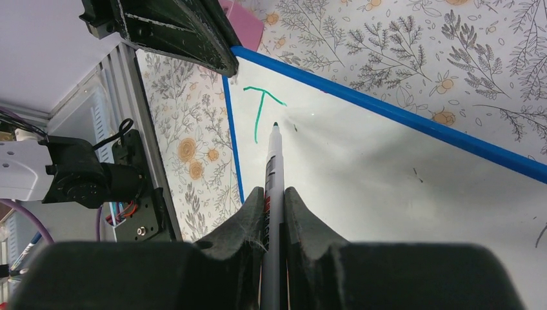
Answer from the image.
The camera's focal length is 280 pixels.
Q: Is the spot at pixel column 404, row 19 farther from the camera than the spot at pixel column 38, row 94, or is it the other way around?
A: the spot at pixel column 38, row 94
Q: Depth check: which is nearer the camera, the spot at pixel column 212, row 77 or the spot at pixel column 300, row 200?
A: the spot at pixel column 300, row 200
Q: Let me know the depth of the spot at pixel column 271, row 64.
A: 17.5 centimetres
Q: Estimate the real-world distance between the spot at pixel column 204, row 99 and the spot at pixel column 212, row 77.
A: 3.9 centimetres
Q: Need to know the nearer one: the spot at pixel column 95, row 163 or the spot at pixel column 204, row 99.
A: the spot at pixel column 95, row 163
Q: how far is it the spot at pixel column 300, row 200 to the spot at pixel column 95, row 163
A: 37.6 centimetres
Q: What is the Euclidean distance between the spot at pixel column 271, row 64 and the spot at pixel column 38, row 94?
A: 70.5 centimetres
